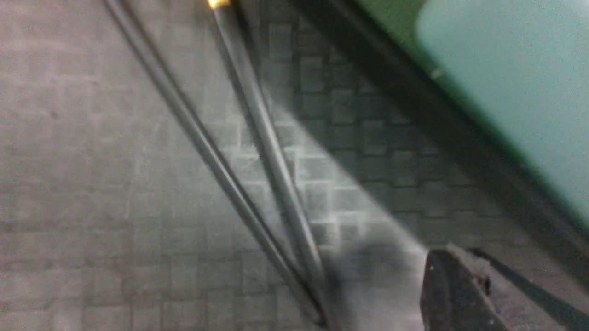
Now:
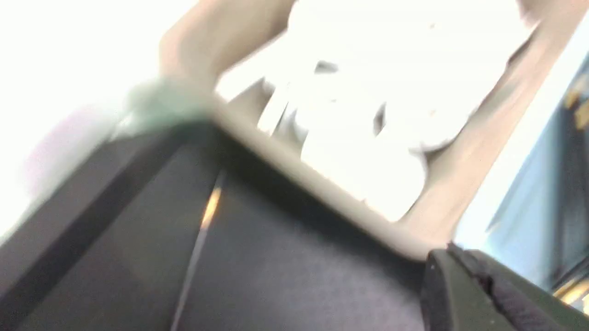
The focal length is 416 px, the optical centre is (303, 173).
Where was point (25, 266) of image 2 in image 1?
out of view
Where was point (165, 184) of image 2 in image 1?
out of view
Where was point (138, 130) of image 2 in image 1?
out of view
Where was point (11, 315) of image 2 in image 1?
out of view
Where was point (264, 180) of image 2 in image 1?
out of view
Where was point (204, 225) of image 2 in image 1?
out of view
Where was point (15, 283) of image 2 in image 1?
out of view
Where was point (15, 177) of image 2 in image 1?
out of view
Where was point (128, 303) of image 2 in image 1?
out of view
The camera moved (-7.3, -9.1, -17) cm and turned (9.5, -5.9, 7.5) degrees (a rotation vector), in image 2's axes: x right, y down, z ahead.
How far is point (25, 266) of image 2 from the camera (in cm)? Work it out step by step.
Match in image 1: out of view, so can't triangulate
Estimated depth ≈ 27.4 cm
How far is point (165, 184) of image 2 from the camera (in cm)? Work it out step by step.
Match in image 1: out of view, so can't triangulate
Estimated depth ≈ 32.5 cm
